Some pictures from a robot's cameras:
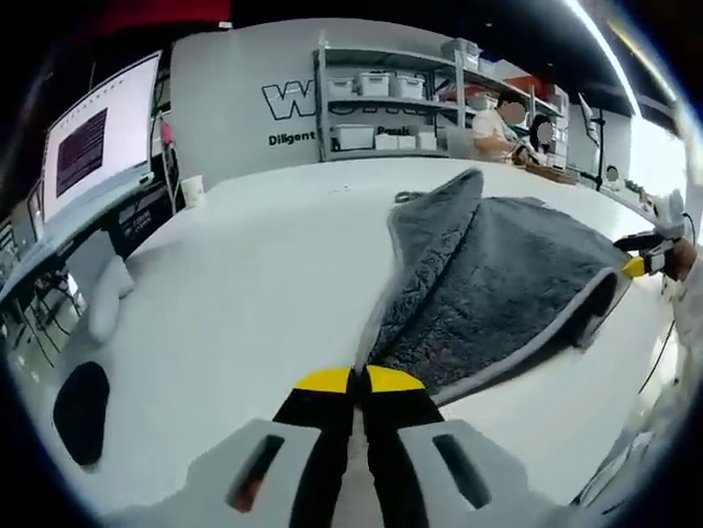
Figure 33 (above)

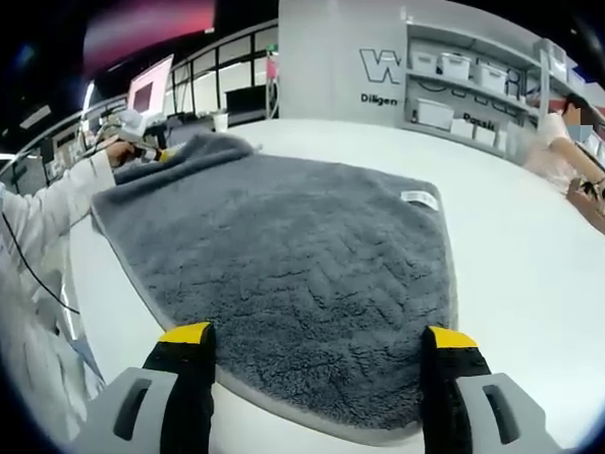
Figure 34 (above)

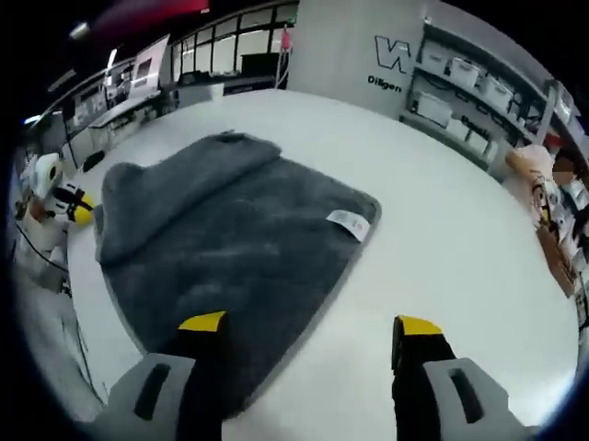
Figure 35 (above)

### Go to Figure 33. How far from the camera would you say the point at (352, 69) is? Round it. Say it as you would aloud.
two hundred eighteen centimetres

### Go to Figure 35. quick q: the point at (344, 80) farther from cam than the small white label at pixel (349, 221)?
yes

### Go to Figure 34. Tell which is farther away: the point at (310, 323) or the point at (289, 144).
the point at (289, 144)

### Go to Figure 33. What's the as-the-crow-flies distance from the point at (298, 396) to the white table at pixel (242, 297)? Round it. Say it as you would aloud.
fourteen centimetres

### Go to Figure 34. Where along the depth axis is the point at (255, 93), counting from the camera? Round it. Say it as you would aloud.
two hundred ninety-five centimetres

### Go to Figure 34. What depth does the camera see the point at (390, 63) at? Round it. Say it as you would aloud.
two hundred fifteen centimetres

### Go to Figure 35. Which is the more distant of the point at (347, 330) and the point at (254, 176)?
the point at (254, 176)

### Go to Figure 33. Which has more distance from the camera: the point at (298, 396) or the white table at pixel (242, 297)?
the white table at pixel (242, 297)

